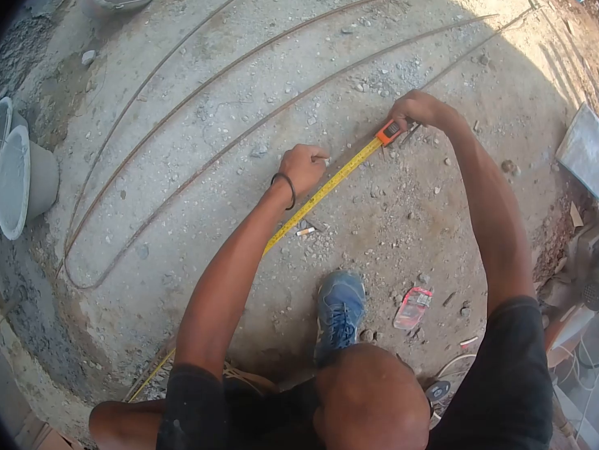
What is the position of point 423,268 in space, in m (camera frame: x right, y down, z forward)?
(0.302, 0.107, 0.553)

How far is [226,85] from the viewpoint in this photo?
43.5cm

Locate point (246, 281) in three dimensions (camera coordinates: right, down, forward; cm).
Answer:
(-6.7, 7.0, 30.1)

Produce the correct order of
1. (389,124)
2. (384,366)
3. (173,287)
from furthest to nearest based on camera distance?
1. (173,287)
2. (389,124)
3. (384,366)

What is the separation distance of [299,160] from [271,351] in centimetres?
45.5

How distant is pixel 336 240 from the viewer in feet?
1.716

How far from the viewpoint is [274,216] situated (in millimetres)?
344

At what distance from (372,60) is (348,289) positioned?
0.490 metres

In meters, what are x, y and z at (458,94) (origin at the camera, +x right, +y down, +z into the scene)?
(0.378, -0.327, 0.458)

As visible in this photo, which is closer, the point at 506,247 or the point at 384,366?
the point at 384,366

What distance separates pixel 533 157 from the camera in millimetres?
485

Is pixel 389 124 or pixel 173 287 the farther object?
pixel 173 287

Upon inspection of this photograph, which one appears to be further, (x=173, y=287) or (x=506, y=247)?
(x=173, y=287)

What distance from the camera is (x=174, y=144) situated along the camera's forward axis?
1.474ft

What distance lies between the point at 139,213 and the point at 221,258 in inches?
12.25

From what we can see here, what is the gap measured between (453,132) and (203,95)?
464mm

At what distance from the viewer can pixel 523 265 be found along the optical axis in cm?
19.4

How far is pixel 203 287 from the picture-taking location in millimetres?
263

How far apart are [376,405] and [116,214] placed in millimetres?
591

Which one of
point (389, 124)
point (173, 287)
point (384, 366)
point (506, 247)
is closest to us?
point (384, 366)

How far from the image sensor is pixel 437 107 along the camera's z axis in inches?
12.21

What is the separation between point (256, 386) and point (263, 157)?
1.722 feet

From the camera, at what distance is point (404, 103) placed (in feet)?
1.123
